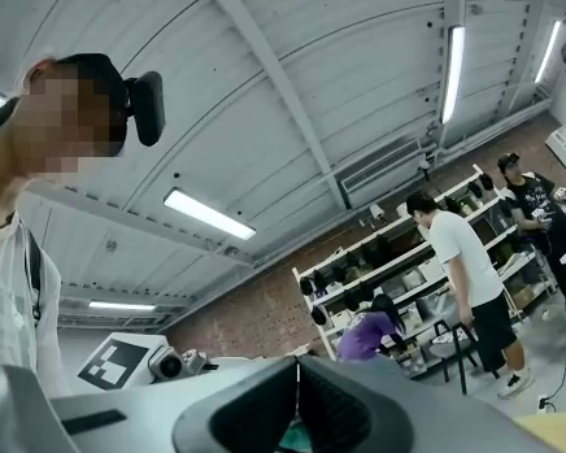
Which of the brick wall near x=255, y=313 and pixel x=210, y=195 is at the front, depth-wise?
pixel x=210, y=195
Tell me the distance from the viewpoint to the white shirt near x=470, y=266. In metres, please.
0.905 metres
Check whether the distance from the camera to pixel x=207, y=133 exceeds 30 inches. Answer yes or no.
yes
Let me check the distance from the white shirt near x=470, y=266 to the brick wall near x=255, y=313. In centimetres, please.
349.6 centimetres
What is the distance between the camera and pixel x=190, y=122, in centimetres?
159.9 centimetres
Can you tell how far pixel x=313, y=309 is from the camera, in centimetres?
234.6 centimetres
